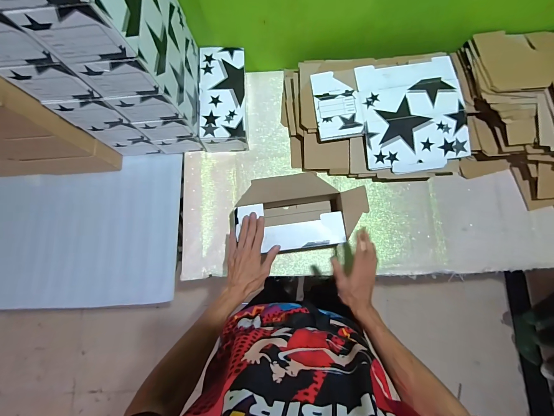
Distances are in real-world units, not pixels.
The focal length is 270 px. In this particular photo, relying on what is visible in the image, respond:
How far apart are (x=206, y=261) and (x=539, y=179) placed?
2.984 feet

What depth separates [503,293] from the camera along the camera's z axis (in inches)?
55.55

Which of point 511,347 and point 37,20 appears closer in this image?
point 37,20

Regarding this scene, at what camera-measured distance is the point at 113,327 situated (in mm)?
1463

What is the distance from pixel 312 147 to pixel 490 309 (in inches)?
55.95

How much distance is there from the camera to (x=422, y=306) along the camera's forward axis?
144.7cm

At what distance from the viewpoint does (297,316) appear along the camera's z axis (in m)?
0.50

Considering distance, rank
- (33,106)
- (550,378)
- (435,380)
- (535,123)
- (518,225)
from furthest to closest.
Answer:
(550,378) → (518,225) → (535,123) → (33,106) → (435,380)

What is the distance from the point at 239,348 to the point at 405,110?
67.8 cm

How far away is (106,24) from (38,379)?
1.96m

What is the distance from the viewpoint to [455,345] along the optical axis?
1.43 metres

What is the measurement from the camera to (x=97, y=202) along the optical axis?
0.78 meters

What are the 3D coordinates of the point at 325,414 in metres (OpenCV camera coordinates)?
(0.049, 0.210, 0.271)

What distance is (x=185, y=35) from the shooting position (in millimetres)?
642

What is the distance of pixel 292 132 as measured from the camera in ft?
2.54

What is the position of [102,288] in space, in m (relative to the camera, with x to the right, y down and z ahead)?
(-0.489, 0.226, 0.747)

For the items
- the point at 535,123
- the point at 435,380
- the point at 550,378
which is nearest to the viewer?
the point at 435,380

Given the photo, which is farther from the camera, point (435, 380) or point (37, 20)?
point (435, 380)

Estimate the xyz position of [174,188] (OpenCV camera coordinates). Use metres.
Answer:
(-0.297, -0.057, 0.774)

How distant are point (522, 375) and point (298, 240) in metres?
1.57

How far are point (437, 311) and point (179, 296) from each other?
141.6 centimetres

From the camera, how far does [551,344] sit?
113.8 centimetres
